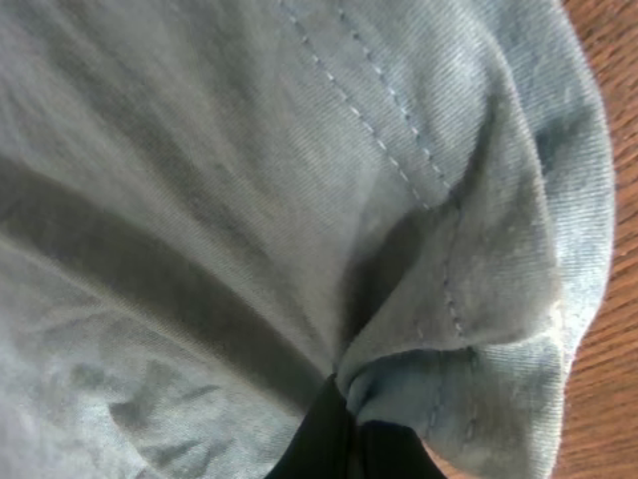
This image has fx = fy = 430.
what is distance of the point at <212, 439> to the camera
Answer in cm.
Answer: 13 cm.
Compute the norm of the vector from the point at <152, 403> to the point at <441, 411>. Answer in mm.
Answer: 86 mm.
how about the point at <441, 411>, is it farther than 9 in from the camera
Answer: No.
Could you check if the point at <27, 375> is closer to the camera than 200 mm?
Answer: Yes.
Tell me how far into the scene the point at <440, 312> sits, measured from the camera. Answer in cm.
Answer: 8 cm.
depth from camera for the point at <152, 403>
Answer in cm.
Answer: 13 cm.
